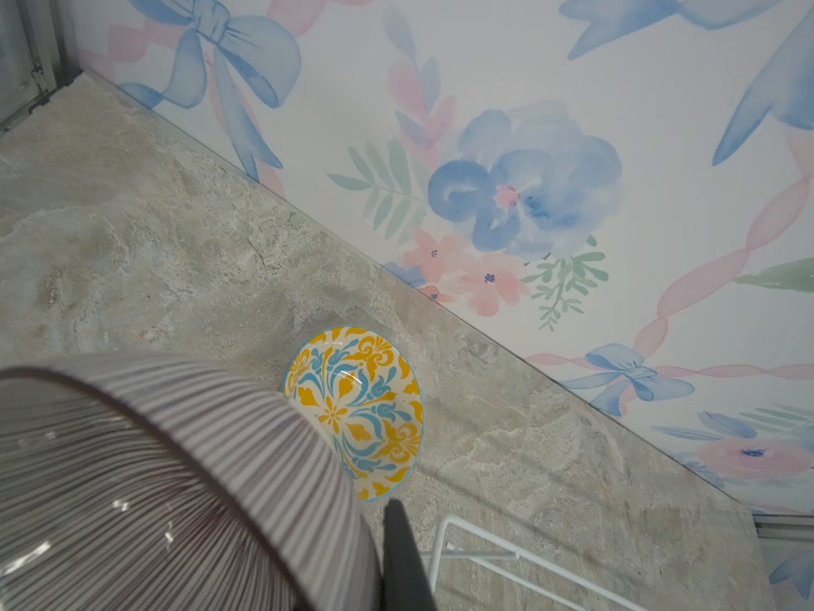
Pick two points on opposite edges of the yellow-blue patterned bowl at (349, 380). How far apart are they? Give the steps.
Physical size ≈ 12.2 cm
Edges: (315, 336), (411, 469)
Apparent size = √((411 - 315)² + (469 - 336)²) = 164 px
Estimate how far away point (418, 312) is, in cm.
41.1
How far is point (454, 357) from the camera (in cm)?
41.3
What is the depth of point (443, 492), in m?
0.347
